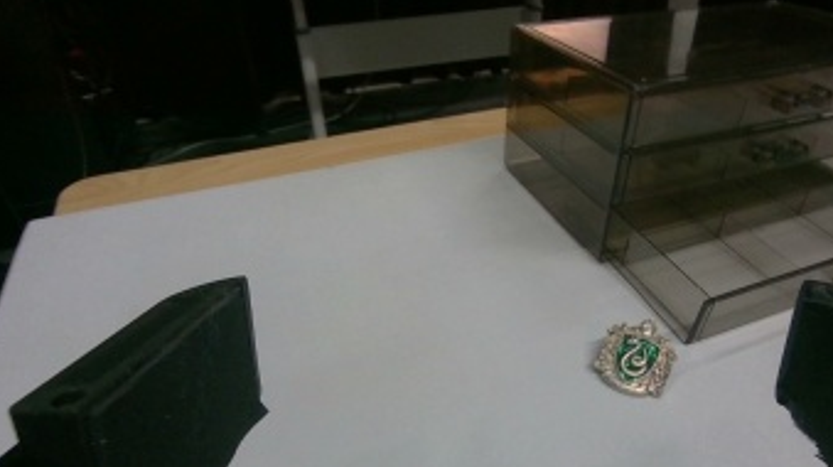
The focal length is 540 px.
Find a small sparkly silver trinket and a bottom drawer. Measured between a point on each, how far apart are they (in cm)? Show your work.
Small sparkly silver trinket: pixel (635, 357), depth: about 25.1 cm
Bottom drawer: pixel (718, 249), depth: about 33.1 cm
Gap across the image: about 9.5 cm
Depth gap = 33.1 - 25.1 = 8.0 cm
Distance = sqrt(gap across the image^2 + depth gap^2) = sqrt(9.5^2 + 8.0^2) = 12.4 cm
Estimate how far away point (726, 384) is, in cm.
25.0
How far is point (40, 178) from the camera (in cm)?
119.3
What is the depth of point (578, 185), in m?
0.32
